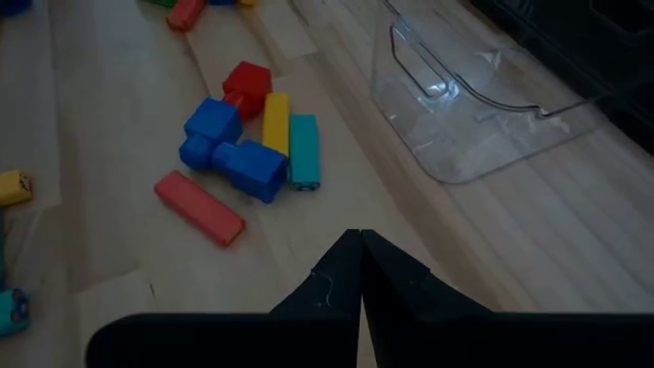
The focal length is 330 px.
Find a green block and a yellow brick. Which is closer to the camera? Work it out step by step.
Green block: at (305, 142), depth ~ 29.5 cm
Yellow brick: at (14, 180), depth ~ 25.3 cm
Comparison: 25.3 < 29.5
Closer to the camera: yellow brick
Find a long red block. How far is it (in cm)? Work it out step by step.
Pixel: (212, 216)
Edge pixels: (189, 220), (209, 194)
Size in pixels = sqrt((209 - 189)**2 + (220 - 194)**2) = 33 px
True size ~ 2.4 cm
Distance from the camera = focal length * true size / size in pixels = 330 * 2.4 / 33 = 24.0 cm
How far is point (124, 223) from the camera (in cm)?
25.7
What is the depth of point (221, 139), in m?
0.275
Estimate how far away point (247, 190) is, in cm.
27.1
